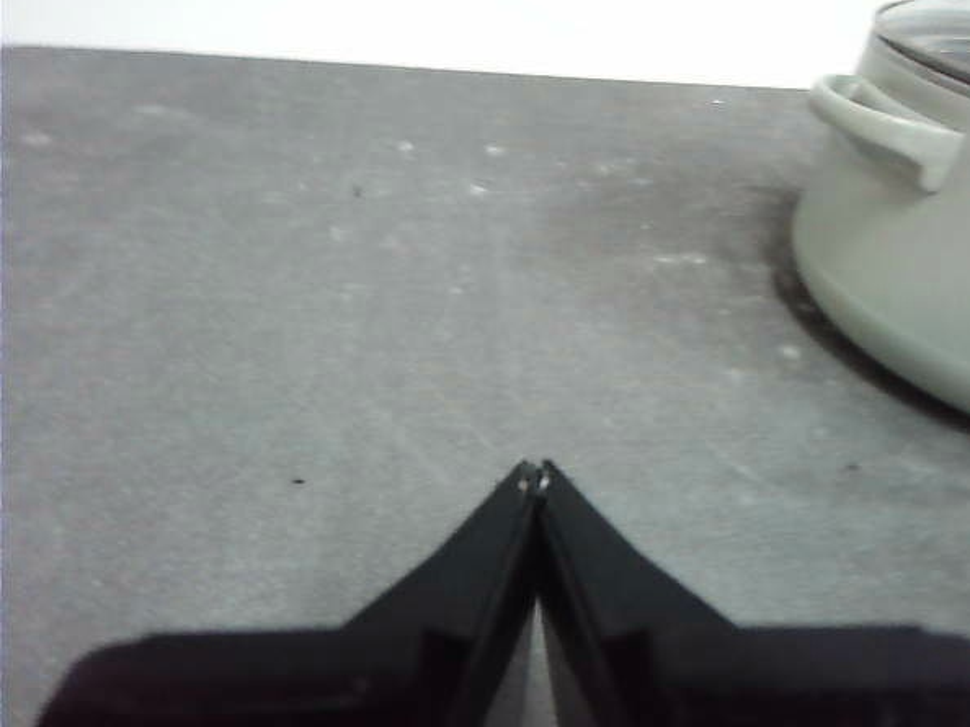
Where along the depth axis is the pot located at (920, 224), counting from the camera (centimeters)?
~30.0 cm.

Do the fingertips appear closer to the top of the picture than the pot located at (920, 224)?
No.

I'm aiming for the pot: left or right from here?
Right.

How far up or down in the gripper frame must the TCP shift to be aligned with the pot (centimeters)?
Up: 0.9 cm.

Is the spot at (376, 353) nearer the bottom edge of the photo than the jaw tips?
No.

